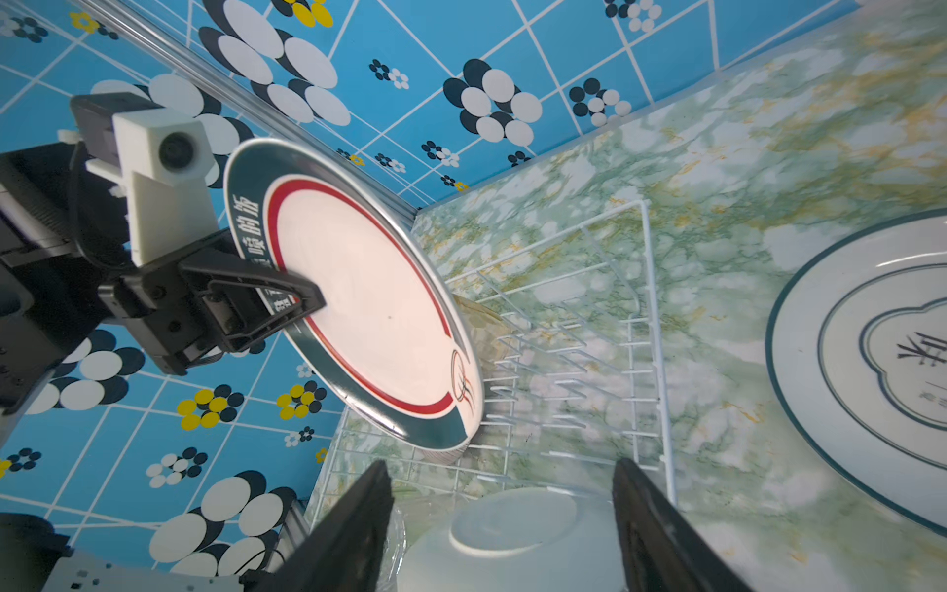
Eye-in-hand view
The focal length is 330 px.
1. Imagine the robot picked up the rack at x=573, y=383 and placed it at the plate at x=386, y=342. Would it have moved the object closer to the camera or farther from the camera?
closer
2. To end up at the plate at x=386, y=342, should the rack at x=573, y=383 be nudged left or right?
left
